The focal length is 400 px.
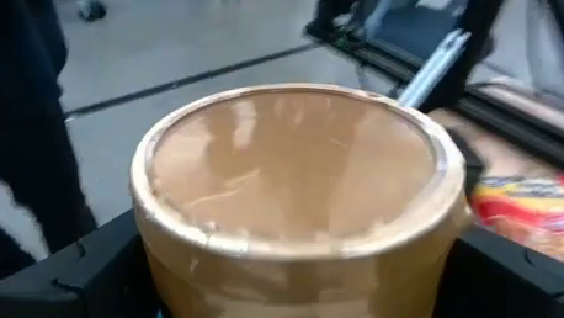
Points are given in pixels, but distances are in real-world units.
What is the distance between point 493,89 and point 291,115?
0.62m

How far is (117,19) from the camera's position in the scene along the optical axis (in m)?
2.58

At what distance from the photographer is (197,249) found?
0.06 m

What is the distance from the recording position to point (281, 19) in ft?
9.58

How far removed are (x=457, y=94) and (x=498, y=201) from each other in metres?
0.24

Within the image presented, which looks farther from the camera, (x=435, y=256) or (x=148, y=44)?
(x=148, y=44)

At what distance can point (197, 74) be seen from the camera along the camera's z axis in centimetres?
216.4

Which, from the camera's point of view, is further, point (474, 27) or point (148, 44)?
point (148, 44)

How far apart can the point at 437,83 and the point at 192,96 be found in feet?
5.25

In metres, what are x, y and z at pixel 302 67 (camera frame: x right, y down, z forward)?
(0.117, -0.552, 2.395)

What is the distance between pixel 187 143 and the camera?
0.287 ft

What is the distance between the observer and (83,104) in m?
1.82

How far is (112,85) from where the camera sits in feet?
6.46

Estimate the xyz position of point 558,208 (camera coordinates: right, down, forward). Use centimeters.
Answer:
(24.1, 4.3, 37.0)

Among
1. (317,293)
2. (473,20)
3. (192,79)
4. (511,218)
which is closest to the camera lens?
(317,293)

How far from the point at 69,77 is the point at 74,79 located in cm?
4.1

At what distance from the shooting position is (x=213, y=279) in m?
0.06
